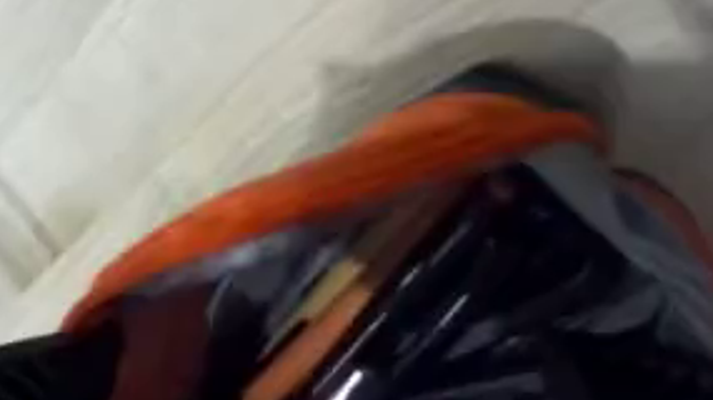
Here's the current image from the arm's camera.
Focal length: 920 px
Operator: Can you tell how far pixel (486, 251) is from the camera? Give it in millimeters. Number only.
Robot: 222
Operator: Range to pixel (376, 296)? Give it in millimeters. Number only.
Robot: 233
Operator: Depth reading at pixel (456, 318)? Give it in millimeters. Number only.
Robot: 230
